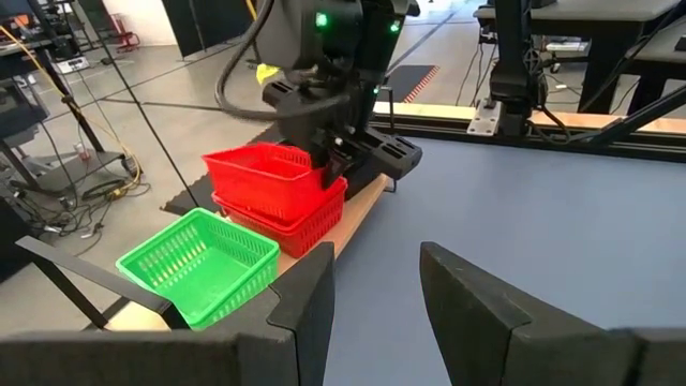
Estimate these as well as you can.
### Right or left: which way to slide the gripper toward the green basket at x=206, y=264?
left

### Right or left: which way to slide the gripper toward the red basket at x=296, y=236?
left

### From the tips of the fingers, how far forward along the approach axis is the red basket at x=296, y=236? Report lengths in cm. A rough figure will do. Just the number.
26

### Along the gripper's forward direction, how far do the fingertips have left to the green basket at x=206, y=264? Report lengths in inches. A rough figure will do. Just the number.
11

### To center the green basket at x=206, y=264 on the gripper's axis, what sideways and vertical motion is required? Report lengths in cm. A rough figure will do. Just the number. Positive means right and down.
-18, 17

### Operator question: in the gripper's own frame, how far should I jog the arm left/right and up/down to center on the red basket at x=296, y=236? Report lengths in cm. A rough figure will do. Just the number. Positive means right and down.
-7, 12

